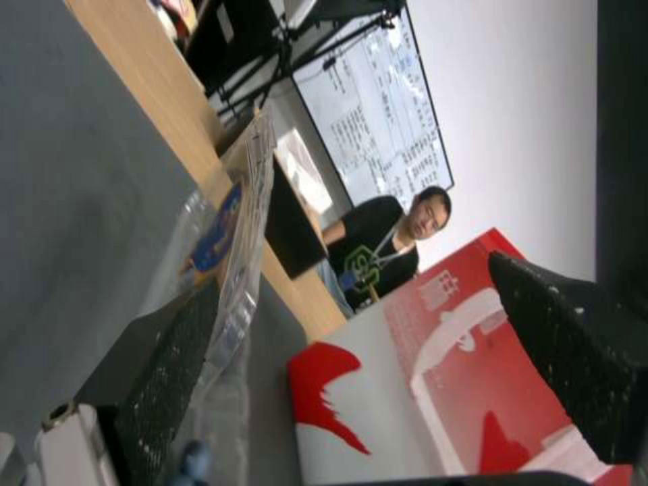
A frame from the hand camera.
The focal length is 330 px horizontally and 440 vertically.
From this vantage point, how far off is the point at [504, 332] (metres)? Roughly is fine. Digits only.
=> 0.3
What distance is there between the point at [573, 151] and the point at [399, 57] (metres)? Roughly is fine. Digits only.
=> 1.9
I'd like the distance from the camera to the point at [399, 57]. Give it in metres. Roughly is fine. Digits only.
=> 2.3
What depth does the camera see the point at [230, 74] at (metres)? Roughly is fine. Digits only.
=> 2.1
